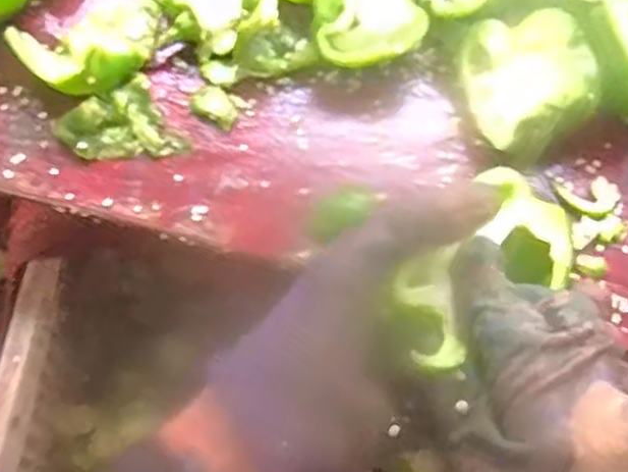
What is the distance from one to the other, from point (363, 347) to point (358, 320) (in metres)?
0.010

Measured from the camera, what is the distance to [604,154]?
45.1 cm

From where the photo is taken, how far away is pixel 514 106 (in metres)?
0.425

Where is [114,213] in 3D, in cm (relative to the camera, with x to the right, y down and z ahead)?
(-12.1, -1.2, 41.2)

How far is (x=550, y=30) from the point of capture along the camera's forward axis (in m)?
0.437

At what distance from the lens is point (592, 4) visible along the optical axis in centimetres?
46.7

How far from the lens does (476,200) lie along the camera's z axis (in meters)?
0.256

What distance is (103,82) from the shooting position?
42.7cm

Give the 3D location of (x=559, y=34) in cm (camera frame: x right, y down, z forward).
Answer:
(13.8, -11.2, 43.6)

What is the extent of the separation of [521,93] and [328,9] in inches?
4.88

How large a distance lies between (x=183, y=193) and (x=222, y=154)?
35 mm

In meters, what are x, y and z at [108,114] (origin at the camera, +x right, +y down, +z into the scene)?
(-0.128, -0.072, 0.428)

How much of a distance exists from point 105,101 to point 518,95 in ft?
0.801

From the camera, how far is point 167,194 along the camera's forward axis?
419mm

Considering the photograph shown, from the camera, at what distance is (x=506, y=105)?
1.405ft

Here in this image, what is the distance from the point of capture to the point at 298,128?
1.470 ft

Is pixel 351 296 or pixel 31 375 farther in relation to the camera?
pixel 31 375

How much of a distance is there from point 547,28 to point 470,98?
5.5 cm

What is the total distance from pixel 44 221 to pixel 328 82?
21.6 cm
